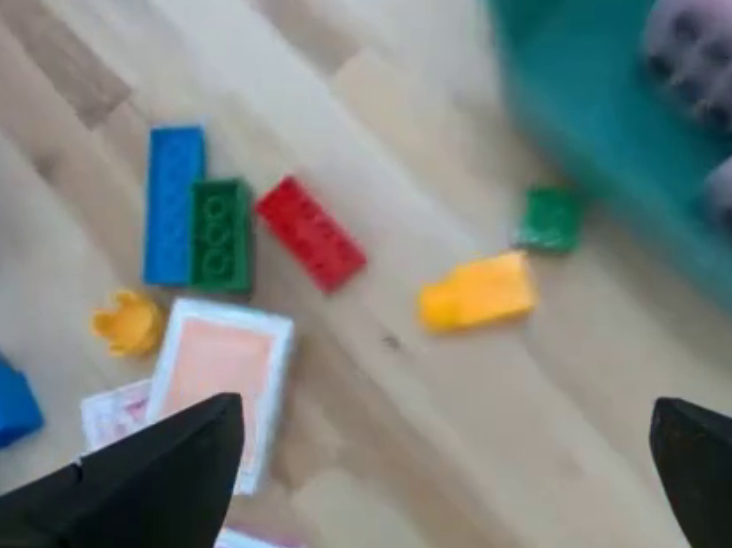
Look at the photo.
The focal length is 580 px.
Is the hand placed to the right of the green block at [549, 216]? no
in this photo, which way does the green block at [549, 216] have to slide to end up at the red block at [308, 230]: right or left? left
Should the gripper move right or left so that it ends up closer to the yellow block at [476, 290]? right
Does pushing the gripper 9 cm ahead make its fingertips undershoot the red block at [308, 230]? yes
